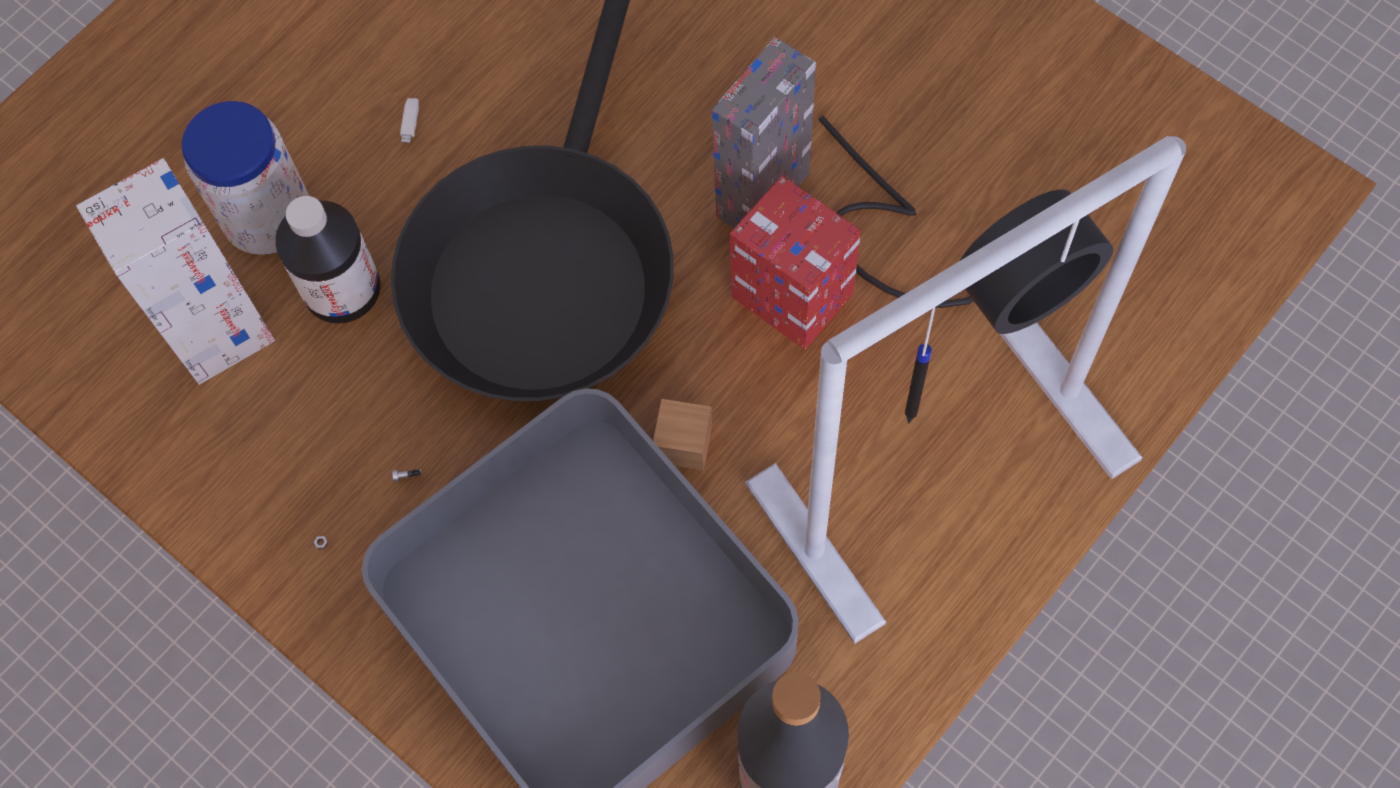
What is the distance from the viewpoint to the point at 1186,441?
7.976 ft

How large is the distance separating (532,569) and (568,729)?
13.5cm

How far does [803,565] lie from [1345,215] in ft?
1.881

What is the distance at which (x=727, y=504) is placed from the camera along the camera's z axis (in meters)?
1.490

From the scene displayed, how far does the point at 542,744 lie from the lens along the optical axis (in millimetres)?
1417

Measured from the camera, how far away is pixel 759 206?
4.775 ft

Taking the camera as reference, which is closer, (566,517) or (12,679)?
(566,517)

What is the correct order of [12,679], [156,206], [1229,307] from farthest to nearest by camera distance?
[12,679] > [1229,307] > [156,206]

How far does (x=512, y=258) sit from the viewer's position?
1576 millimetres

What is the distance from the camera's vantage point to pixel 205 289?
1.428 m

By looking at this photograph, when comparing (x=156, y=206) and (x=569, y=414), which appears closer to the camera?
(x=156, y=206)

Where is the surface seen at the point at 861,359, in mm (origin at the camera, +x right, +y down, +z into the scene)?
(137, -29, 1535)

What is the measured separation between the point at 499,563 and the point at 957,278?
538mm

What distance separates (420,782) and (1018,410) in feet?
3.621

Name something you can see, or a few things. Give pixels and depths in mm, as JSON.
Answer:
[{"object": "bottle", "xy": [792, 736], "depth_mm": 1166}]

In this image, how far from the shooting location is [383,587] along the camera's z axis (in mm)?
1468

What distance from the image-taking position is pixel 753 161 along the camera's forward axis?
57.06 inches

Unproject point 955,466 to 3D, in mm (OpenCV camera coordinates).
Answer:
(212, 60, 1496)
